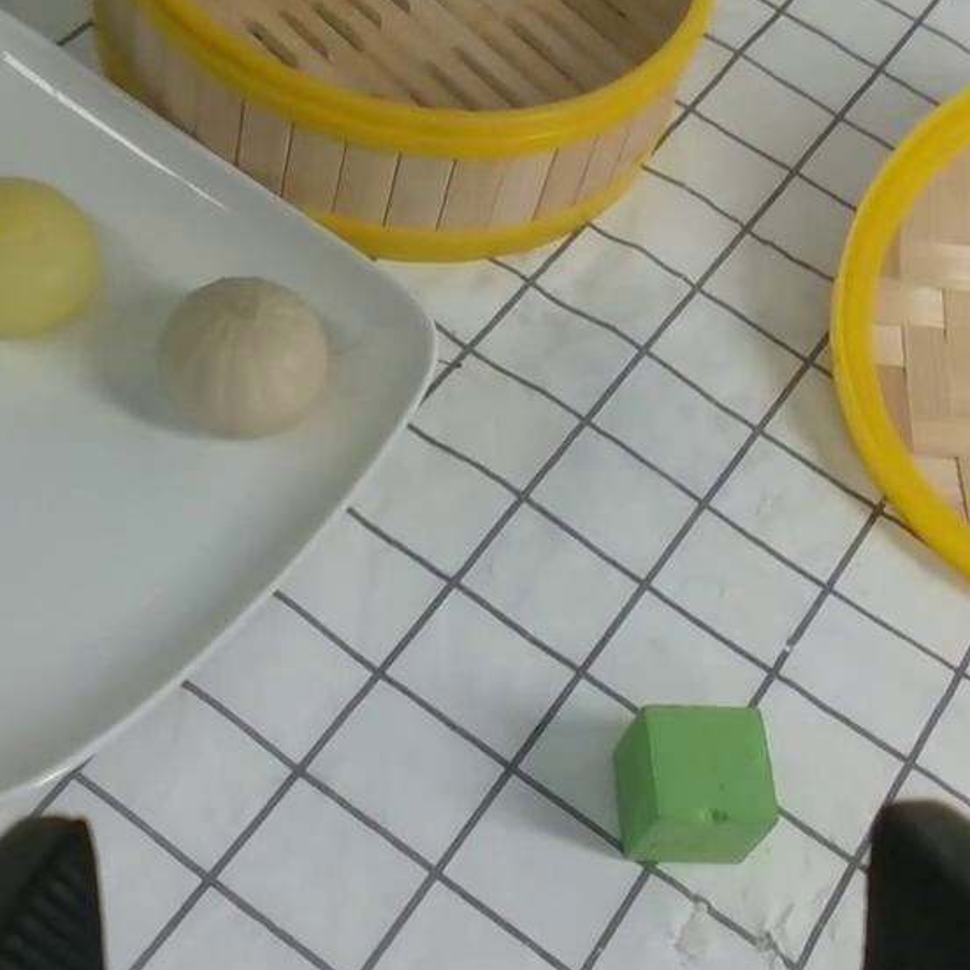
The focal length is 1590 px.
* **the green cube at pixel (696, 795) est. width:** 1.7 in.
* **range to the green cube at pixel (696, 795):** 16.5 in.
